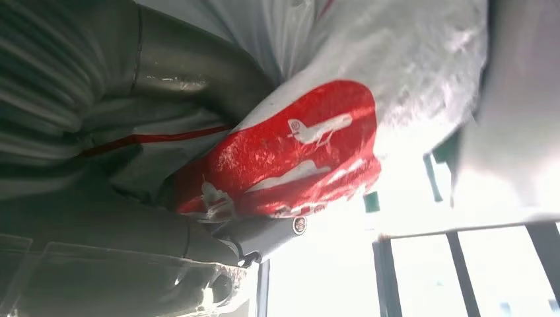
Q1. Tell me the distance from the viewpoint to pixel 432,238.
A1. 257.6 cm

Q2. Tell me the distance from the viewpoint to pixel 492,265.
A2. 233.0 cm

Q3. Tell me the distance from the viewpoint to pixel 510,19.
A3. 16.7 cm

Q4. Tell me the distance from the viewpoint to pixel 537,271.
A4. 219.0 cm

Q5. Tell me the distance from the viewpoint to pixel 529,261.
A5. 223.4 cm

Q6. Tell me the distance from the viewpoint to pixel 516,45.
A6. 18.1 cm

